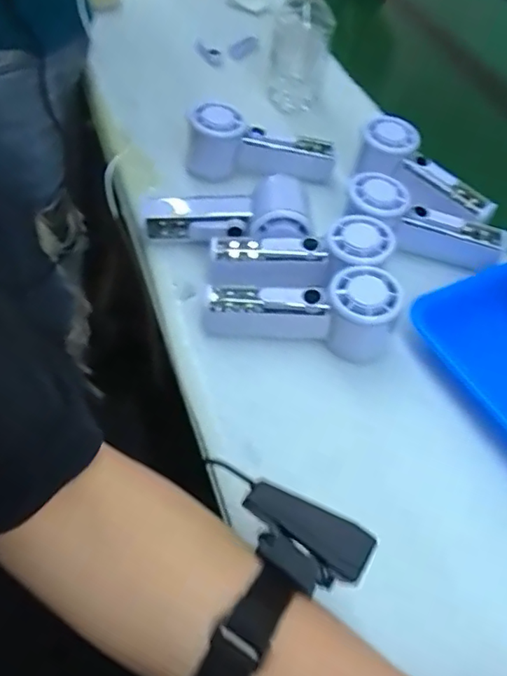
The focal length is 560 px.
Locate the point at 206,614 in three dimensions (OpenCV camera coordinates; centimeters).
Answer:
(-2.4, 14.3, 29.5)

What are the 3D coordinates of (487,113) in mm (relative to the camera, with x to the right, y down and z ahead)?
(357, -341, 839)

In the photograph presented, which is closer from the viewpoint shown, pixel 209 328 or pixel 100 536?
pixel 100 536

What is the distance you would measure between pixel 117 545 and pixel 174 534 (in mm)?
31

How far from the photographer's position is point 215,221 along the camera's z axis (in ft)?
1.645

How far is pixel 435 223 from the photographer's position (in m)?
0.505

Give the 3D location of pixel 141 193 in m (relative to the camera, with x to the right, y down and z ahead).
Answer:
(-0.114, -0.147, 0.568)

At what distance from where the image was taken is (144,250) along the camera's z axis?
52.0 cm

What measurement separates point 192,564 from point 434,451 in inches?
7.92

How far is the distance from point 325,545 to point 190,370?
19.0 cm

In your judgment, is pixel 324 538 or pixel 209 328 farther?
pixel 209 328

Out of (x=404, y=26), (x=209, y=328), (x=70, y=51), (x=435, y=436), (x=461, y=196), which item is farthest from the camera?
(x=404, y=26)

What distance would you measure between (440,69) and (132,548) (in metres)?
0.851

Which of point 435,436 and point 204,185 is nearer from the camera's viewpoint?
point 435,436

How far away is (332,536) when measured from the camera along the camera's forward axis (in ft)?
0.953

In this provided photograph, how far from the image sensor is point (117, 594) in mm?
298

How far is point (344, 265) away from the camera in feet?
1.477

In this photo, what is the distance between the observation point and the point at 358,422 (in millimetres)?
425

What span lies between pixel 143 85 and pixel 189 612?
67.1 centimetres

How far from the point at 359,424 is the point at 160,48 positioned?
0.612m

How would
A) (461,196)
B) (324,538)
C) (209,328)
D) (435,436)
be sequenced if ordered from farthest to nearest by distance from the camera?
(461,196)
(209,328)
(435,436)
(324,538)

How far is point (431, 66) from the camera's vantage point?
2.907 ft

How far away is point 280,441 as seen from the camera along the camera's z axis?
413 millimetres
